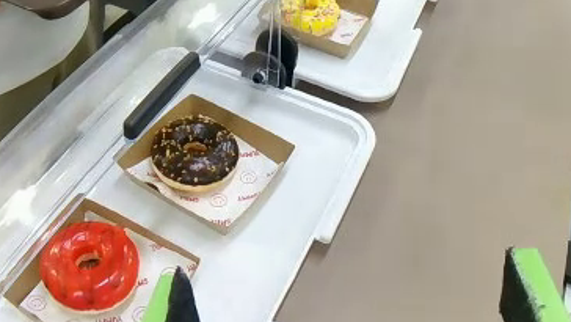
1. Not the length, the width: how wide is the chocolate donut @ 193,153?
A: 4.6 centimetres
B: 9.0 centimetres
B
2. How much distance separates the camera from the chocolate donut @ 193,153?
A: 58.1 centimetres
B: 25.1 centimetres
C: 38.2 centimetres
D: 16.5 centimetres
A
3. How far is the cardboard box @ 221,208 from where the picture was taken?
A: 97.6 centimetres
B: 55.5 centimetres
B
